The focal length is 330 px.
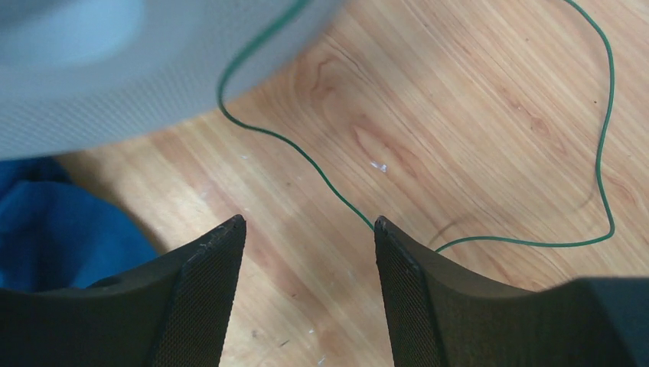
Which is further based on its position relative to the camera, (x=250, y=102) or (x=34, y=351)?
(x=250, y=102)

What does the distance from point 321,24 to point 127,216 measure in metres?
0.164

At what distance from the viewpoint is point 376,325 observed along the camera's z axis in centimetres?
19.3

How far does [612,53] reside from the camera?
7.75 inches

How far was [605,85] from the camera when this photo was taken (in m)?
0.196

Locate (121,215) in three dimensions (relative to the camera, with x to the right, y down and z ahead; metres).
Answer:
(-0.116, 0.020, 0.189)

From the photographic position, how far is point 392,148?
0.646 ft

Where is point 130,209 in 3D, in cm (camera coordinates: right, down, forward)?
(-11.5, 1.7, 19.7)

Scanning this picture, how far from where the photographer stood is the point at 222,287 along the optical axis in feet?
0.375

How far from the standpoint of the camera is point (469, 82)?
0.198 meters

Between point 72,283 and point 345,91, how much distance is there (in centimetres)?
18.7

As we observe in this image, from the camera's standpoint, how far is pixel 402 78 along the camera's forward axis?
19.8 cm

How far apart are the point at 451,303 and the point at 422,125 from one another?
152 mm

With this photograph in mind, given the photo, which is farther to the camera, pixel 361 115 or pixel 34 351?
pixel 361 115

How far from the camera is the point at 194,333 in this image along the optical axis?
0.296 feet

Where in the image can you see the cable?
(305, 157)

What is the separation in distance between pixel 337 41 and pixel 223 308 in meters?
0.161

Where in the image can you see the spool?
(114,84)

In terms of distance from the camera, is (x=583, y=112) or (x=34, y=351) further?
(x=583, y=112)
